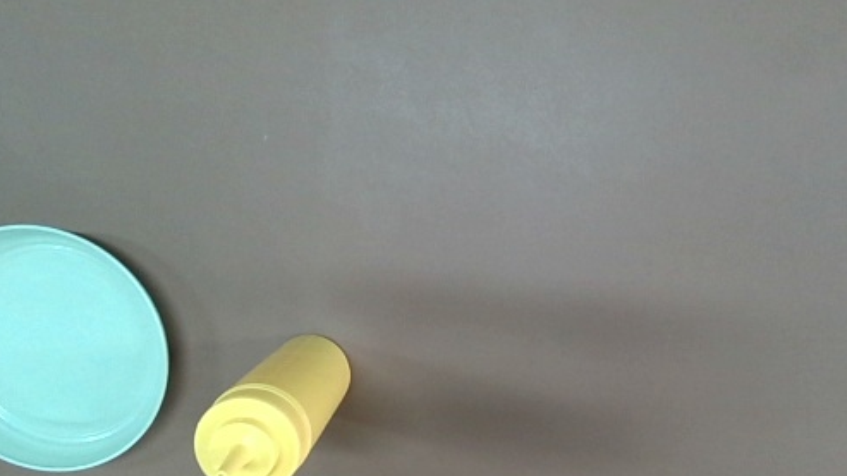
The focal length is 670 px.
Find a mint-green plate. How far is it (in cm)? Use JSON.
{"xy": [52, 335], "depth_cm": 53.4}
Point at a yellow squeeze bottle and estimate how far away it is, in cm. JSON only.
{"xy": [258, 432], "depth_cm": 37.9}
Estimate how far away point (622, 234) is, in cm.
51.7
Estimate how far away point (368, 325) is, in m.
0.53
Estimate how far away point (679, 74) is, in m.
0.49
